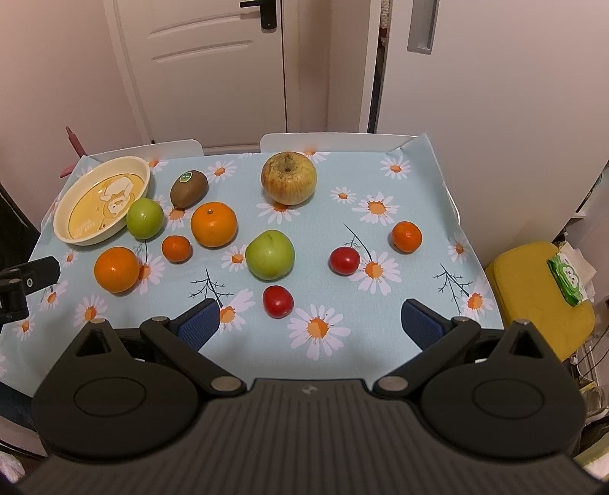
With the least rotation, the arm should get the tangerine at (406, 236) off the edge of the image. Should the camera yaw right or left?
=> left
Which way would a fan aimed from the tangerine at (406, 236) at the yellowish apple at (288, 183) push the air, left or right as seen by the camera?
=> left
If the yellowish apple at (288, 183) is going to bump into the yellow stool at (533, 282) by moving sideways, it has to move which way in the picture, right or left?
=> right
For the tangerine at (406, 236) and the yellow stool at (533, 282) to be equally far from the camera by moving only the tangerine at (406, 236), should the tangerine at (406, 236) go away from the camera or toward the camera?
=> away from the camera
Moving at the same steady speed straight from the camera, which could the gripper reach last, the yellowish apple at (288, 183) or the yellow stool at (533, 282)?
=> the yellow stool
If you kept only the pixel columns with index above width / 2, would the yellow stool at (533, 282) still be visible?
=> yes
